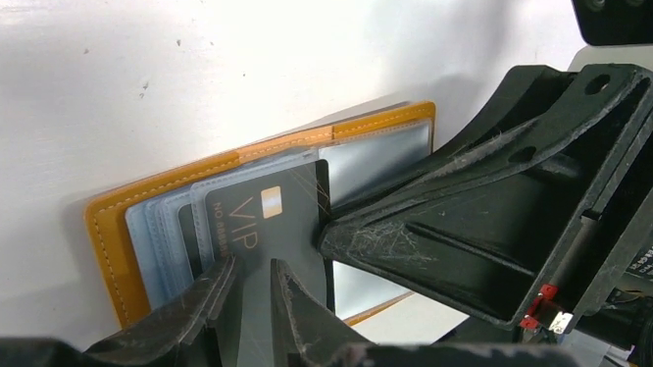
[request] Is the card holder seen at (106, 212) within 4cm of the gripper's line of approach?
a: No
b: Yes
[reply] a
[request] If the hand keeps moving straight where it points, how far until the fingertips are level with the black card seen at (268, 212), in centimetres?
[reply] 2.0cm
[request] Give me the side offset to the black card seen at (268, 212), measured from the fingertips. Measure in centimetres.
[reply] right by 0.5cm
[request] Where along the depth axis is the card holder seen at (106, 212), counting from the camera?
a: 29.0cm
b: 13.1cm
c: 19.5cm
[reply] b
